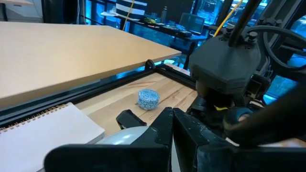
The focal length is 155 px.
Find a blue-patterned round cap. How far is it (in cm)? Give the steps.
Pixel: (148, 99)
Edge pixels: (137, 99), (159, 99)
Apparent size = 159 − 137 = 22 px
Actual size ≈ 6.1 cm
Depth = focal length × actual size / apparent size = 155 × 6.1 / 22 = 43.0 cm
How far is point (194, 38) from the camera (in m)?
2.028
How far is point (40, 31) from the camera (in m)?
0.767
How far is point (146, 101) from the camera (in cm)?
42.4
